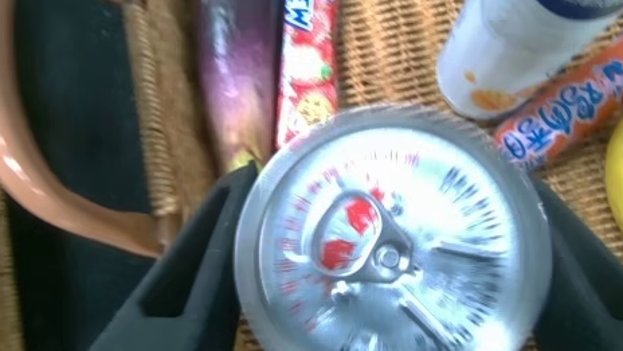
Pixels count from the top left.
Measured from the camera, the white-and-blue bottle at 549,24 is 14 centimetres away.
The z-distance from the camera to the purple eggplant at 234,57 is 22 centimetres.
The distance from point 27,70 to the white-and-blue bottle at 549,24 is 28 centimetres.
